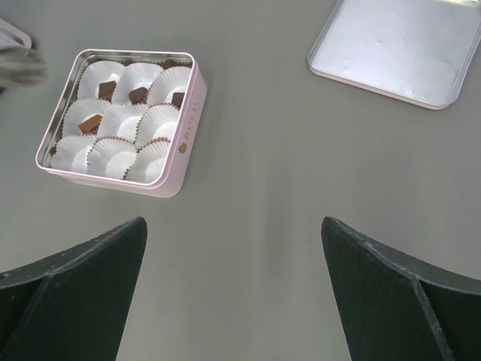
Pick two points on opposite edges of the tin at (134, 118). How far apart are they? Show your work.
Physical size ≈ 19.1 cm
Endpoints: (59, 98), (195, 135)
Size in pixels = sqrt((195 - 59)^2 + (135 - 98)^2) = 141 px
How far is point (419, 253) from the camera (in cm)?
30.5
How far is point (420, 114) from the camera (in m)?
0.350
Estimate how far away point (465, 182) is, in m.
0.318
